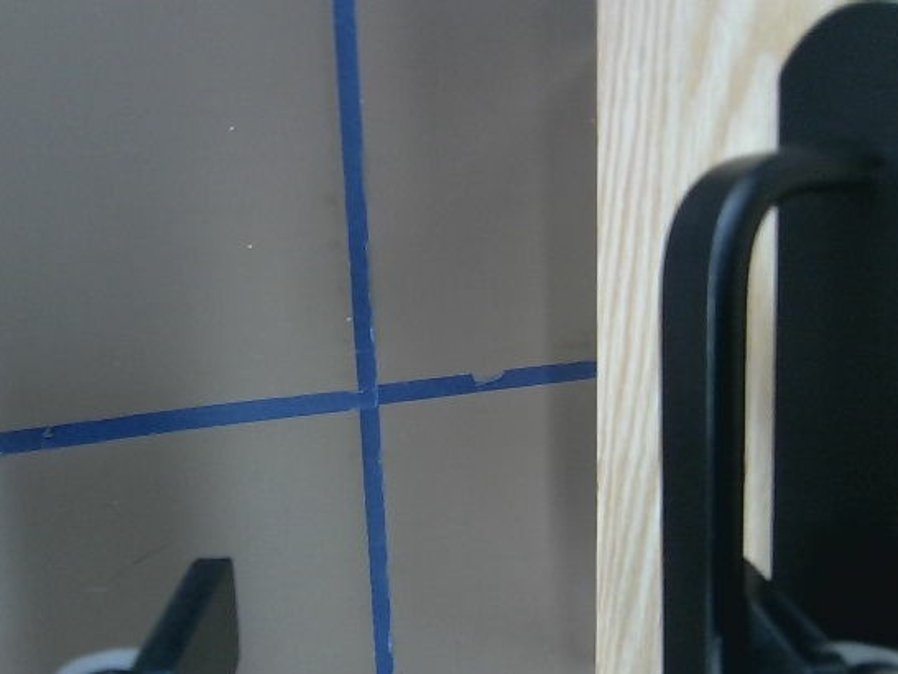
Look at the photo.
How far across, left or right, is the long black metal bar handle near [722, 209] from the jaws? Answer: right: 3.6 cm
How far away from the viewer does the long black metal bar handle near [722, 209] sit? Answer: 11.5 cm
